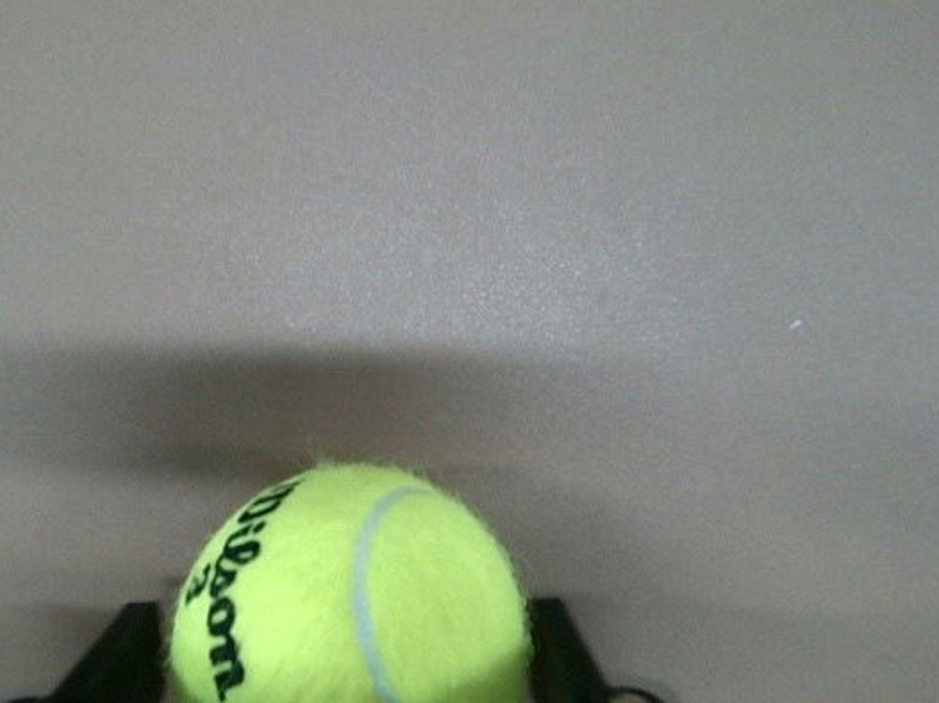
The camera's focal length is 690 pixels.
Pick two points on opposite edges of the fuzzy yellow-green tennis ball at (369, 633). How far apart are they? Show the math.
Physical size ≈ 6.5 cm
Edges: (174, 633), (527, 633)
Apparent size = 527 − 174 = 353 px
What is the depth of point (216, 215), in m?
0.161
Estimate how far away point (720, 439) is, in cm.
16.1
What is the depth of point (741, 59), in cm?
15.9
